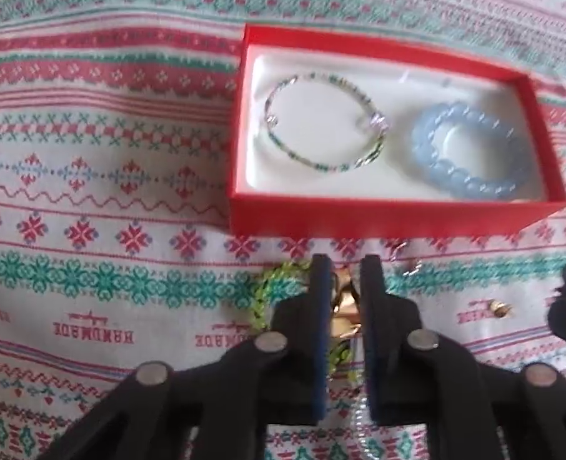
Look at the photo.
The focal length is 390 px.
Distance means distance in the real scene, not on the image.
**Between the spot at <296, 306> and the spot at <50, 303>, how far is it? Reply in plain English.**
Best guess: 13.5 cm.

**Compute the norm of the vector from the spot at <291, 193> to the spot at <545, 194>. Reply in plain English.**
I'd say 14.7 cm.

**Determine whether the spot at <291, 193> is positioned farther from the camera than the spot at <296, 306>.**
Yes.

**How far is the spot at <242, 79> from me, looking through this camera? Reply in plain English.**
It's 16.7 cm away.

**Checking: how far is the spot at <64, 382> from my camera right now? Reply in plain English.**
The depth is 16.2 cm.

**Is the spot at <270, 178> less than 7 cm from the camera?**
No.

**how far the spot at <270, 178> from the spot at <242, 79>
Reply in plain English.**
It's about 4.7 cm.

